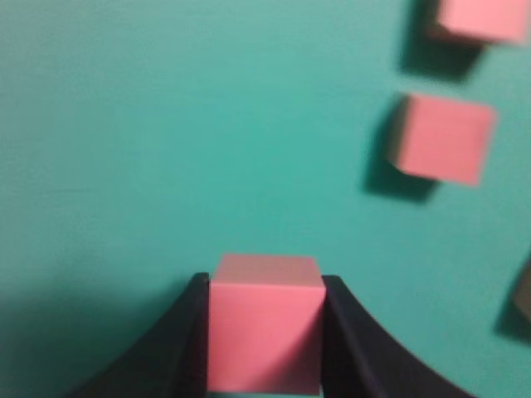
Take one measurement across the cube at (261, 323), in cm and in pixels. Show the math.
Actual span ≈ 2.9 cm
Opposite edges: (209, 322), (321, 326)
Span in pixels = sqrt((321 - 209)^2 + (326 - 322)^2) = 112 px
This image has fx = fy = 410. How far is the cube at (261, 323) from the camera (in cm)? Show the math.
Depth = focal length * actual span / span in pixels = 410 * 2.9 / 112 = 10.6 cm
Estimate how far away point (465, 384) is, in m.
0.232
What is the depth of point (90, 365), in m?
0.250
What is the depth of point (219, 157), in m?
0.210
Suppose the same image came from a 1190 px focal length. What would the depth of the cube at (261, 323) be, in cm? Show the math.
Depth = focal length * actual span / span in pixels = 1190 * 2.9 / 112 = 30.8 cm
